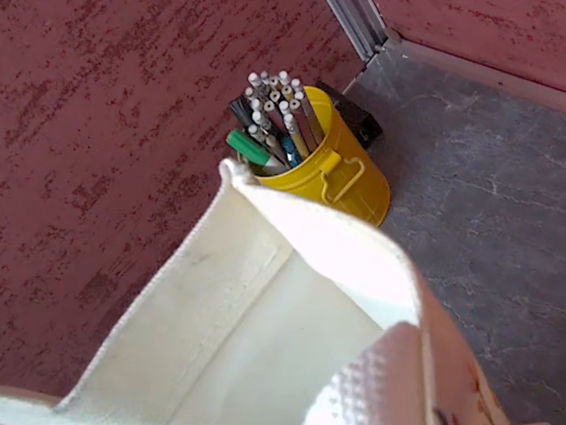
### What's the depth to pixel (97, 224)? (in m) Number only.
0.636

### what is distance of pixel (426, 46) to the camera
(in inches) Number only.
25.5

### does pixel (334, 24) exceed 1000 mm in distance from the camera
nope

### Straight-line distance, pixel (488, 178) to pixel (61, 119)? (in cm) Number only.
39.9

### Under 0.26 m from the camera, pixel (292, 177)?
nope

